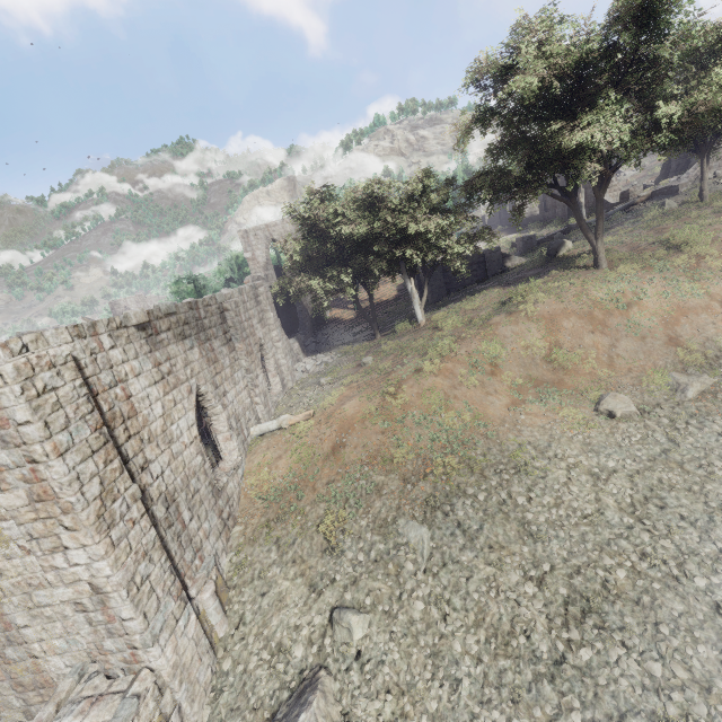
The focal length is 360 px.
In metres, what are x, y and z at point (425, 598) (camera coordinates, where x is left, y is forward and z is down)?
(-1.59, 8.85, 5.82)

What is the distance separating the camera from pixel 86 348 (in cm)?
793

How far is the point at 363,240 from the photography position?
20.9 m

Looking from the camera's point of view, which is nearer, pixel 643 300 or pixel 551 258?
pixel 643 300

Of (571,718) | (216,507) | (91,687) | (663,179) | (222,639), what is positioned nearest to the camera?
(571,718)

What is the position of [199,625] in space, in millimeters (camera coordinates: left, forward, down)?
(3917, 8734, 6401)

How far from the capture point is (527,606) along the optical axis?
8.22m

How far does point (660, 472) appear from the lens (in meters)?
10.5

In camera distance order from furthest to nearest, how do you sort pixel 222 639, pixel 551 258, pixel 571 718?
pixel 551 258 > pixel 222 639 > pixel 571 718

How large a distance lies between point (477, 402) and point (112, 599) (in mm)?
11934

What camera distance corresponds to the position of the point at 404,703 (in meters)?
7.37

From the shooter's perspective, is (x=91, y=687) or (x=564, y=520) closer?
(x=91, y=687)

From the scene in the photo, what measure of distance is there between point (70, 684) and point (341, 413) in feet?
31.8

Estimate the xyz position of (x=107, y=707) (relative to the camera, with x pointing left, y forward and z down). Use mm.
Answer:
(4903, 6988, 6715)

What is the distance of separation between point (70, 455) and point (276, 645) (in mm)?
6652

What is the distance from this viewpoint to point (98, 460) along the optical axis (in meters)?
7.18

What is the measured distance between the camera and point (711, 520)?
8.99 meters

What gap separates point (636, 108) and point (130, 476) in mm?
23166

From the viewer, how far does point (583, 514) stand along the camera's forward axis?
9742 millimetres

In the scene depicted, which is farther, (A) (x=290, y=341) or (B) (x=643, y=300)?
(A) (x=290, y=341)

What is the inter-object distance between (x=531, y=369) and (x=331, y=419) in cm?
870

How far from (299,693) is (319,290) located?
1736 cm

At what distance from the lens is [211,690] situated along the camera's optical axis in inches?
338
